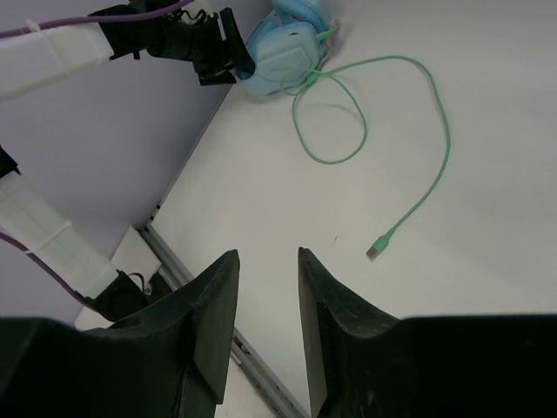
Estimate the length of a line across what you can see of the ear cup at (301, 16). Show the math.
True size ≈ 8.4 cm
Edge pixels: (278, 16), (329, 16)
Size in pixels = 329 − 278 = 51 px
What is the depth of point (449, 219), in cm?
36.1
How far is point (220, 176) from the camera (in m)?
0.65
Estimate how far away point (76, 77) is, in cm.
61.8
